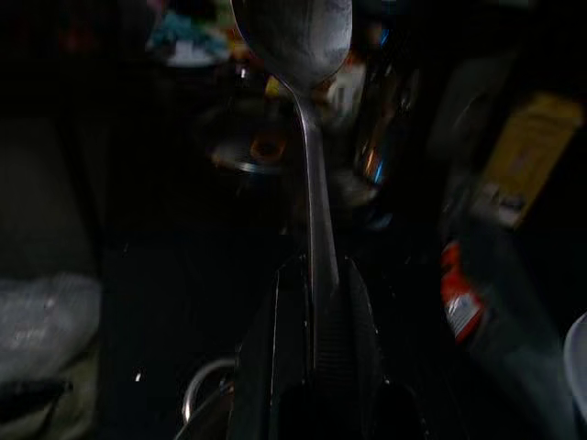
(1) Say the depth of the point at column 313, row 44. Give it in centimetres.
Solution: 13.8cm.
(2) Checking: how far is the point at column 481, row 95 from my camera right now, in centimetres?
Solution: 38.7cm.
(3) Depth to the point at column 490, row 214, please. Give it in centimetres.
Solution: 44.5cm.
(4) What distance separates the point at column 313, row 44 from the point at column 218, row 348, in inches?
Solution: 10.7in.
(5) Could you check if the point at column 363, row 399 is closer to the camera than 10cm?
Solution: Yes.
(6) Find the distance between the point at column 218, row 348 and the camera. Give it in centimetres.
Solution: 32.5cm.
